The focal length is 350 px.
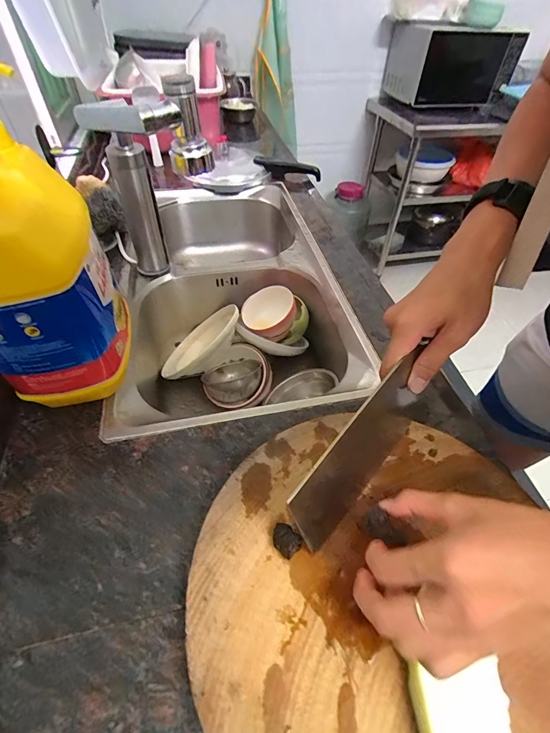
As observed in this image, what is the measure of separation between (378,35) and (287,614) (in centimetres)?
238.0

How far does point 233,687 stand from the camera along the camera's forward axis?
0.815 ft

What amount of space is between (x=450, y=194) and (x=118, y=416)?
221.1 cm

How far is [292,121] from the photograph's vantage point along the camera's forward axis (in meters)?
1.873

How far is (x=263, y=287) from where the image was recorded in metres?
0.730

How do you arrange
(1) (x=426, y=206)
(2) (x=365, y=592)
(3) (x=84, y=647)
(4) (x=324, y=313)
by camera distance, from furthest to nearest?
(1) (x=426, y=206) → (4) (x=324, y=313) → (3) (x=84, y=647) → (2) (x=365, y=592)

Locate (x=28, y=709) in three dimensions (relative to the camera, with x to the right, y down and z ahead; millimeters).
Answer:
(-192, 267, 269)

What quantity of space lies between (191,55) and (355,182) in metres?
1.124

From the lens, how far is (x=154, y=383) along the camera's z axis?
0.698 m

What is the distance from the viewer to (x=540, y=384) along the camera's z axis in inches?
21.95

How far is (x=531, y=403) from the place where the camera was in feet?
1.869

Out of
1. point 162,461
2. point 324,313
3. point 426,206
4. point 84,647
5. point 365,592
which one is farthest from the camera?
point 426,206

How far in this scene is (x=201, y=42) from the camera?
4.038ft

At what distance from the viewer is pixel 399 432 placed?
1.258 ft

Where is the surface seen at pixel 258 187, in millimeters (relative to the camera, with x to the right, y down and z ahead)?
(-45, -489, 961)

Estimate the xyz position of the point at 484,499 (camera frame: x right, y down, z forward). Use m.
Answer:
(0.157, 0.100, 0.257)

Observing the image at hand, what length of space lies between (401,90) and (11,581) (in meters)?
2.192

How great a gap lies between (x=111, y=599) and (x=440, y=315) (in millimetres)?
396

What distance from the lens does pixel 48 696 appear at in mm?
274

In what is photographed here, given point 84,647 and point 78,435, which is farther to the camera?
point 78,435

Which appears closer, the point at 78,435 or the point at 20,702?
the point at 20,702

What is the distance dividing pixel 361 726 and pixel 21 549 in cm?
33.7

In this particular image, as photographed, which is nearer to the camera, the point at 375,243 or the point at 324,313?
the point at 324,313
